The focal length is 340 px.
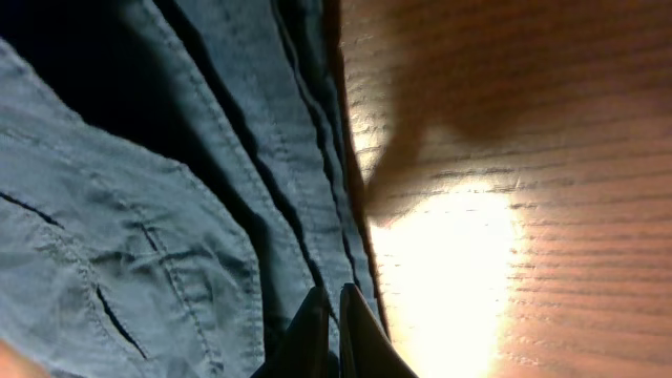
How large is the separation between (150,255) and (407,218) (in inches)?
4.36

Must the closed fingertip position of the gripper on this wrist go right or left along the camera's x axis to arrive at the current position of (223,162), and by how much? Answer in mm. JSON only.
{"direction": "left", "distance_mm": 34}

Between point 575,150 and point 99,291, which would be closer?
point 575,150

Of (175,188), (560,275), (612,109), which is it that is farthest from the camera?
(175,188)

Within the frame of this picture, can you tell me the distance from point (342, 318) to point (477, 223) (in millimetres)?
48

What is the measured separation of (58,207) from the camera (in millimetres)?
148

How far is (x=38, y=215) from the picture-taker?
0.157 metres

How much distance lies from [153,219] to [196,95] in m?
0.061

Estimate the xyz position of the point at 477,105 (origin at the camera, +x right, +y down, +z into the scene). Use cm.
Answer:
(3.4, -1.9, 8.0)

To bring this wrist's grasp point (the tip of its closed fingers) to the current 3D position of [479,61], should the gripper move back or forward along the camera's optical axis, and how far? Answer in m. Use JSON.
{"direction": "back", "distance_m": 0.020}

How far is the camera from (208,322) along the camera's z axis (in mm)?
152

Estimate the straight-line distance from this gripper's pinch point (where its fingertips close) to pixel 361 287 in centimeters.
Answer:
2.9

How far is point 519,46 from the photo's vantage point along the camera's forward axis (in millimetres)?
71

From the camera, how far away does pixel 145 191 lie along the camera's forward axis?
123 mm

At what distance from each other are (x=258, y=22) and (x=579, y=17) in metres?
0.067

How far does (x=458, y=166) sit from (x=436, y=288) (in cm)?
4.7

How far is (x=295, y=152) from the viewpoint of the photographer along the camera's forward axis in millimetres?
99

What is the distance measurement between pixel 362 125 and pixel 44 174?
13.5 cm

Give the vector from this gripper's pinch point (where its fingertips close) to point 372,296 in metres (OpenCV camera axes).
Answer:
(0.015, 0.005, 0.030)

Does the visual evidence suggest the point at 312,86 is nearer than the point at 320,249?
Yes

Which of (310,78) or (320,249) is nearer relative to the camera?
(310,78)

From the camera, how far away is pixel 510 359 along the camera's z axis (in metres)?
0.121

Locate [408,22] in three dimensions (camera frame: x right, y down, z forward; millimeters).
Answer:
(17, -37, 75)

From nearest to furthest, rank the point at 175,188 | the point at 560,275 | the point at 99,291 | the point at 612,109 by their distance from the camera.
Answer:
the point at 612,109 < the point at 560,275 < the point at 175,188 < the point at 99,291

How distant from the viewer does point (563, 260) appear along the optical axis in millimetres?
93

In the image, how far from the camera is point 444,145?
0.287 feet

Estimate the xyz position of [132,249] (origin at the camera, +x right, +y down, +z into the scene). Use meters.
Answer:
(-0.087, 0.027, 0.147)
